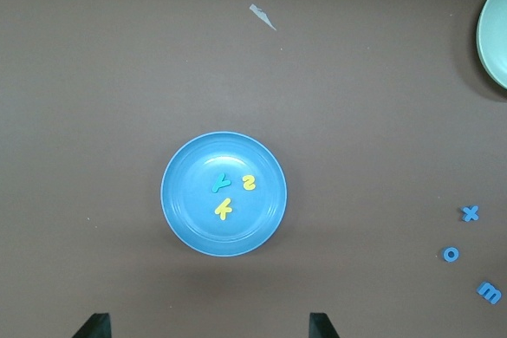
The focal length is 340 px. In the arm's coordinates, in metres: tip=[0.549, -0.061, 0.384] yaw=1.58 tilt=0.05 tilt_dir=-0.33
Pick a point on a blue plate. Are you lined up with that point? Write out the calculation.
Blue plate: pixel (223, 190)
Going straight down, the gripper lands at: (229, 200)
Offset right in the picture ≈ -0.011 m
Offset up in the picture ≈ 0.017 m
Picture right, in the arm's axes = (cos(yaw), sin(yaw)) = (cos(1.58), sin(1.58)) = (-0.009, 1.000)
Picture up, in the arm's axes = (-sin(yaw), cos(yaw)) = (-1.000, -0.009)
Move = offset right × picture right + offset up × picture up = -0.011 × (-0.009, 1.000) + 0.017 × (-1.000, -0.009) = (-0.017, -0.011) m
Target = tip + move = (0.549, -0.061) + (-0.017, -0.011) = (0.532, -0.072) m
Distance to move = √((-0.017)² + (-0.011)²) = 0.02025 m
Lined up (within 0.02 m)? 0.02025 ≥ 0.02, so no
